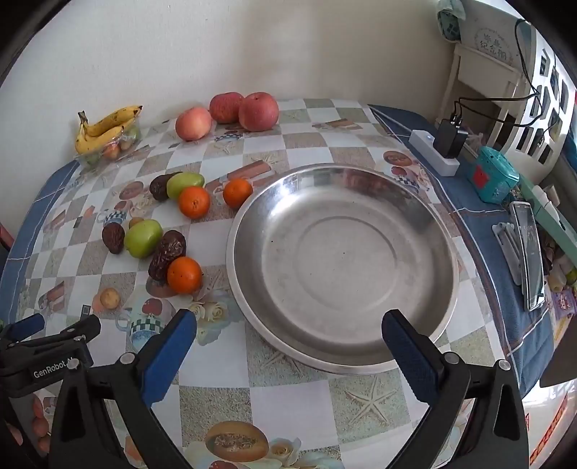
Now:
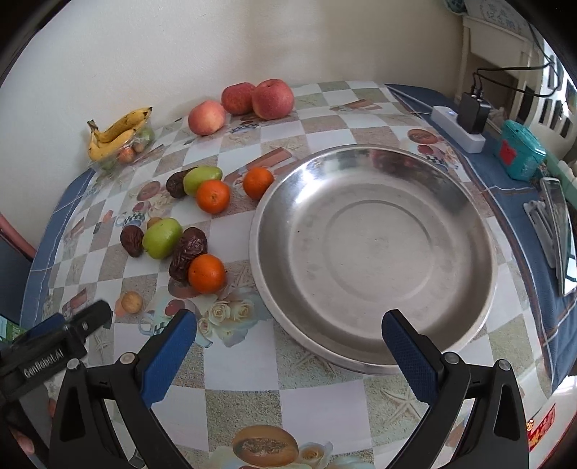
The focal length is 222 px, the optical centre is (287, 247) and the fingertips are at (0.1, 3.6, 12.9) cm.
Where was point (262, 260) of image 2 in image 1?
[237, 266]
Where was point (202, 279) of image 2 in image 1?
[180, 280]
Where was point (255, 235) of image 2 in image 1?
[232, 242]
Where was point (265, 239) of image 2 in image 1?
[240, 247]
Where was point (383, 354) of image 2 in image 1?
[349, 356]
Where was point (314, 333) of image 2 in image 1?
[284, 336]
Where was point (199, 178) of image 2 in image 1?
[182, 183]
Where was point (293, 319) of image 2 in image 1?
[265, 323]
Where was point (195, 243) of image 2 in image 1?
[175, 246]
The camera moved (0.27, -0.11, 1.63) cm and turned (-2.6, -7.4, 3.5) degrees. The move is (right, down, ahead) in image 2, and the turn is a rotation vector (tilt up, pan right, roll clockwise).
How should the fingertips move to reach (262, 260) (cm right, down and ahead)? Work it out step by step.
Same point in image 1: (237, 266)
Lens distortion: small
Without the rotation = (237, 266) rotated by (2.6, 7.4, -3.5) degrees = (267, 258)
Shift in x = 267 - 262 = 5 px, too small to triangulate
Depth by eye ~ 18.0 cm
Right of the camera = (x - centre x) * depth / focal length = (262 - 287) * 18.0 / 222 = -2.0 cm
Down from the camera = (y - centre y) * depth / focal length = (260 - 247) * 18.0 / 222 = 1.1 cm
From the fingertips = (right, down, depth) - fingertips = (-2.0, 1.1, 18.0) - (0.1, 3.6, 12.9) = (-2.1, -2.5, 5.1) cm
Between the fingers? no
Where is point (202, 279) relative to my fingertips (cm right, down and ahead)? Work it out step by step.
Same point in image 1: (180, 280)
Lens distortion: too large to triangulate
Depth by eye ~ 18.4 cm
Right of the camera ~ -7.5 cm
Down from the camera ~ 2.8 cm
From the fingertips = (right, down, depth) - fingertips = (-7.5, 2.8, 18.4) - (0.1, 3.6, 12.9) = (-7.6, -0.8, 5.5) cm
Between the fingers? no
